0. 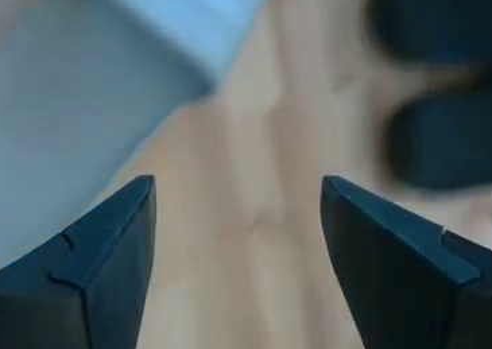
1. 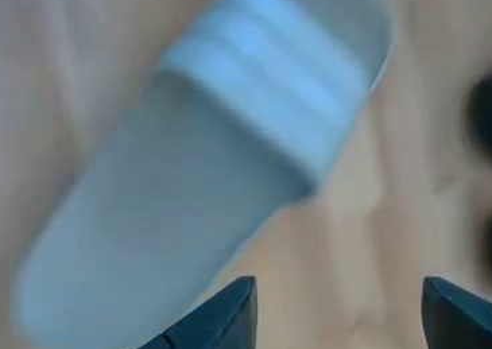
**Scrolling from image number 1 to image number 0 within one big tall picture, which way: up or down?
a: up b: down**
b

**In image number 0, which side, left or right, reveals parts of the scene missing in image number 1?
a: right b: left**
a

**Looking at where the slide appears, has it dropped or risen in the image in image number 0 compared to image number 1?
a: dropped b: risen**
b

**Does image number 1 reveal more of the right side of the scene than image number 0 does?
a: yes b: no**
b

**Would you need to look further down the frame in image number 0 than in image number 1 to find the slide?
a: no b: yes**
a

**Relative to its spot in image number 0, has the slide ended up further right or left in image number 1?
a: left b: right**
b

